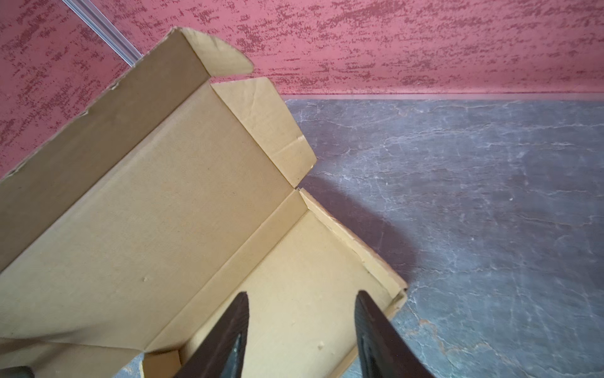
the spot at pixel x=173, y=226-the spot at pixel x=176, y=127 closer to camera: spot at pixel x=176, y=127
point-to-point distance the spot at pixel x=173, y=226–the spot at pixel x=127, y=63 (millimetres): 665
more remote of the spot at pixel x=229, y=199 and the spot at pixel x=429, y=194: spot at pixel x=429, y=194
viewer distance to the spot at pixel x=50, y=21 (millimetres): 487
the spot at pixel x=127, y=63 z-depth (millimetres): 617
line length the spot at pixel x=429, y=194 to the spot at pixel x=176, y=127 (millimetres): 291
